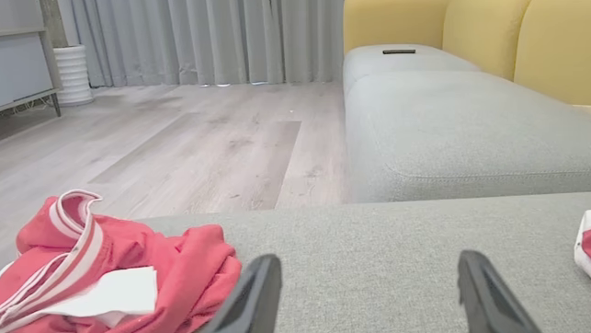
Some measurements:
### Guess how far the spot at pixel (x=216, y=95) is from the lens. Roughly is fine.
about 3562 millimeters

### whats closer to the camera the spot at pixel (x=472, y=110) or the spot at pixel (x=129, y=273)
the spot at pixel (x=129, y=273)

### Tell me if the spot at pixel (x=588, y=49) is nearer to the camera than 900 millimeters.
no

